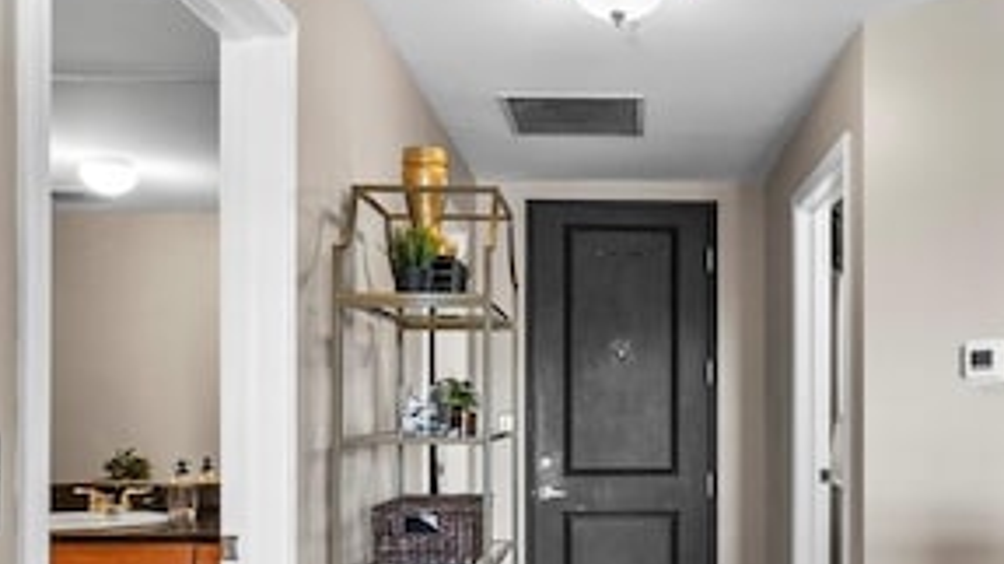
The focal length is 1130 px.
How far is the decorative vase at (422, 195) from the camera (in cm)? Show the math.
Edges: (427, 144), (427, 245)
Physical size ≈ 25.9 cm
Size in the image = 245 - 144 = 101 px
Distance = focal length * physical size / size in the image = 1130 * 25.9 / 101 = 289.8 cm
